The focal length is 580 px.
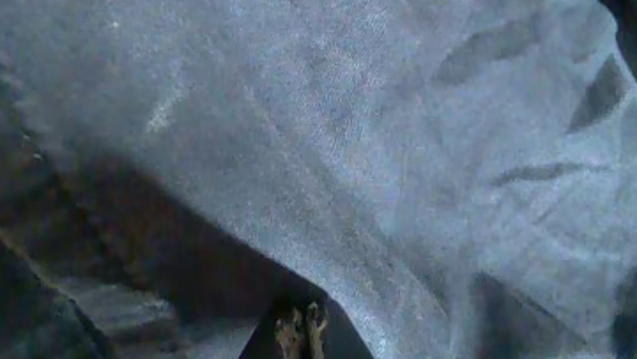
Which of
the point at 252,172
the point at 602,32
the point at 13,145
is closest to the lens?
the point at 13,145

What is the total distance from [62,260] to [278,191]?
0.145 ft

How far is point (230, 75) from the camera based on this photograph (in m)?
0.12

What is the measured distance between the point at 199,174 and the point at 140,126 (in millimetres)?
15

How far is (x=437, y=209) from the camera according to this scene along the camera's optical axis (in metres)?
0.16

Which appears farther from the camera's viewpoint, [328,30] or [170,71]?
[328,30]

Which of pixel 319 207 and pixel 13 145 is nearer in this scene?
pixel 13 145

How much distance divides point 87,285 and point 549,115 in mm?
151

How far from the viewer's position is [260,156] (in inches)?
4.71

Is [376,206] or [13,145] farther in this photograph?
[376,206]

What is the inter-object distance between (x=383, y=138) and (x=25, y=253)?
0.283 feet

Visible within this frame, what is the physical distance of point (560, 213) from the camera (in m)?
0.19

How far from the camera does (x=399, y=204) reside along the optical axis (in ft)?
0.49

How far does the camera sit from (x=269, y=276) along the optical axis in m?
0.12

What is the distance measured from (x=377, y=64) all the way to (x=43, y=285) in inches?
3.60

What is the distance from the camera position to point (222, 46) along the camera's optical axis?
11.6 cm

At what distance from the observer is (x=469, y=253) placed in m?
0.16

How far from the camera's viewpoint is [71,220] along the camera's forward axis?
0.10 meters

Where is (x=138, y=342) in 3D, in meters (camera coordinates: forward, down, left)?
(0.103, 0.028, 0.032)

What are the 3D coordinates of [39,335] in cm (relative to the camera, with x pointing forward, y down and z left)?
(9.5, 2.5, 4.5)

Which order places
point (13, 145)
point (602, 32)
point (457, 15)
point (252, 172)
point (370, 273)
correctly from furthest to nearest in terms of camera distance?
point (602, 32)
point (457, 15)
point (370, 273)
point (252, 172)
point (13, 145)

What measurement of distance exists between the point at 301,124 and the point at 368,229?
3.1cm

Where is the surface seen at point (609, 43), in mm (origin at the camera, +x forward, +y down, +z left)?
(207, -50, -106)
